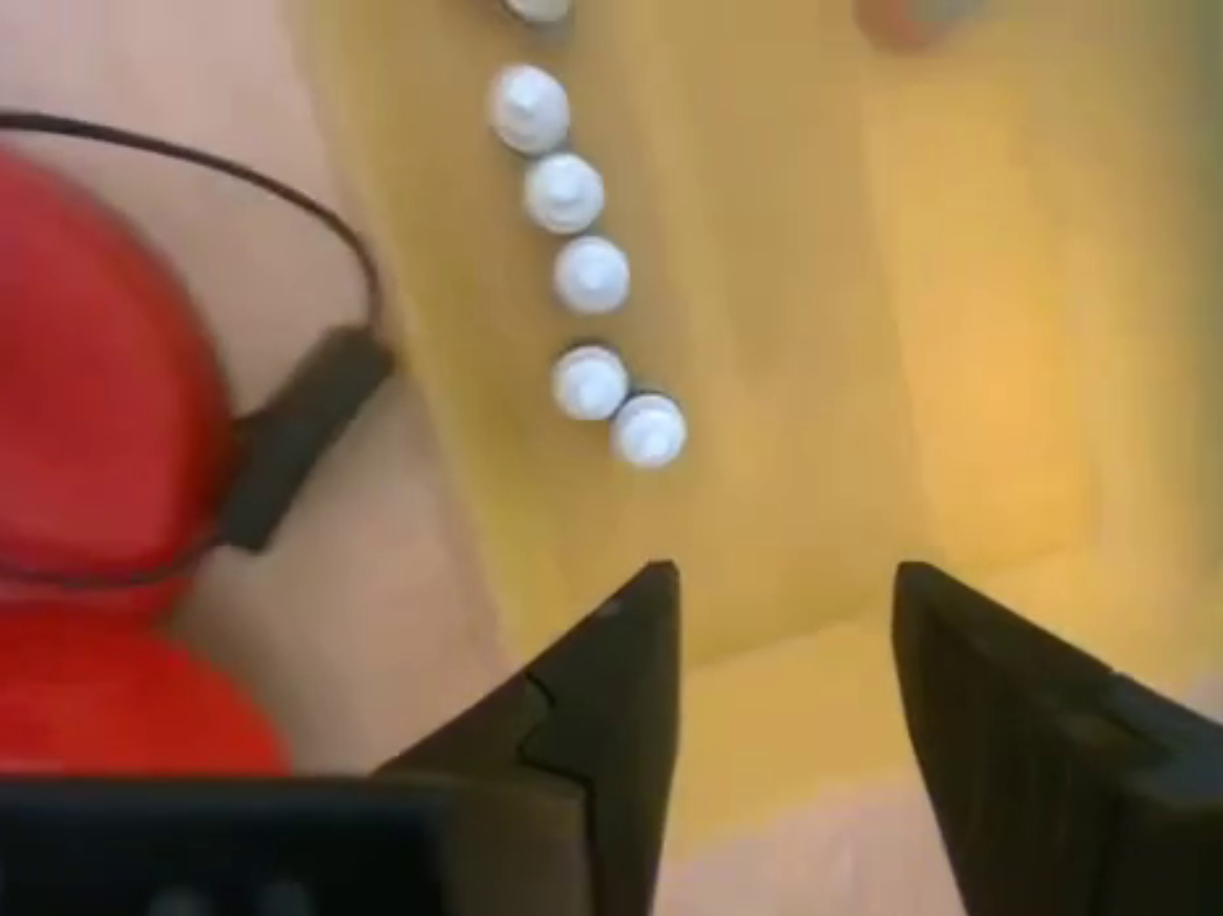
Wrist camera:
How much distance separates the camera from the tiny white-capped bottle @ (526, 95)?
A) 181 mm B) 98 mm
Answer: A
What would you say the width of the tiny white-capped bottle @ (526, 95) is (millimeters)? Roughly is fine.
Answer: 16 mm
